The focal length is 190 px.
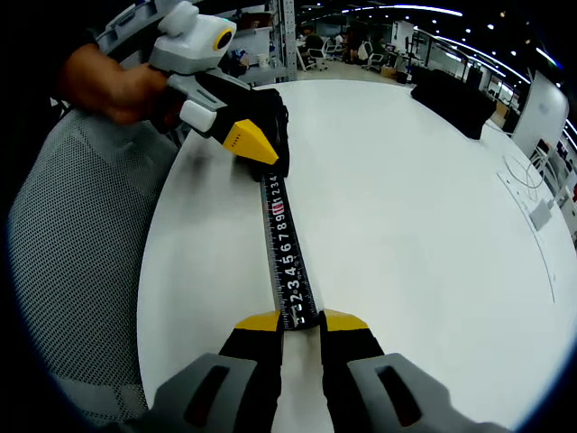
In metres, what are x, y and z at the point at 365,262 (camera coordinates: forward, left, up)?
(0.144, -0.056, -0.032)

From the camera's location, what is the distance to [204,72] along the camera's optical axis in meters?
0.15

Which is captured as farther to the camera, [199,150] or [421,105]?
[421,105]

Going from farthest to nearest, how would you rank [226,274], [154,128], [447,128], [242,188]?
[447,128]
[154,128]
[242,188]
[226,274]

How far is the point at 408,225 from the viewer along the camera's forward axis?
16.1 centimetres

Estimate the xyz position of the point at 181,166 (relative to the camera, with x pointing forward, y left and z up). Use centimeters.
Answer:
(23.5, 16.7, 8.1)

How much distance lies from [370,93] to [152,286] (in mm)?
552

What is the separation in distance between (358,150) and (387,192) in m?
0.08

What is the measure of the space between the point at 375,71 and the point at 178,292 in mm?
5351

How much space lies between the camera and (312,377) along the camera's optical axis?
9.8cm

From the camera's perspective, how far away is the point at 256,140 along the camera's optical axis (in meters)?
0.15

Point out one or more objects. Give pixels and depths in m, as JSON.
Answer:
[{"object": "case", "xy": [270, 125], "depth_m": 0.161}, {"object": "blade", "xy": [285, 256], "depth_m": 0.137}]

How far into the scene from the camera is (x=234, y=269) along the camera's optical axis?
0.15 metres

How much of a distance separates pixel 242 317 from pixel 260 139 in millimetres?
144

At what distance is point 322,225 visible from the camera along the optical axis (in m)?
0.17

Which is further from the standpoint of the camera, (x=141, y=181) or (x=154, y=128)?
(x=154, y=128)

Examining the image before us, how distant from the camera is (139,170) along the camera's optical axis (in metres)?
0.20

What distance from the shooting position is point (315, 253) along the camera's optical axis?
0.15m
